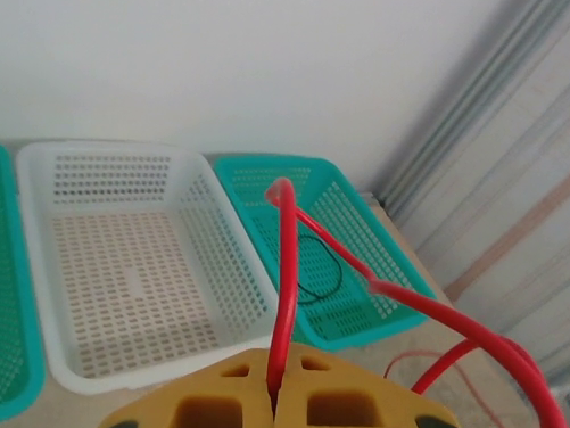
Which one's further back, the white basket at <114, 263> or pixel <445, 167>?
pixel <445, 167>
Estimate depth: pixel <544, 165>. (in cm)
about 80.3 cm
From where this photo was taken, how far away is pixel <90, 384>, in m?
about 0.394 m
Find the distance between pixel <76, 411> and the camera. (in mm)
about 468 mm
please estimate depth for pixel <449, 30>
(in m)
about 0.824 m
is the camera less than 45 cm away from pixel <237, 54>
no
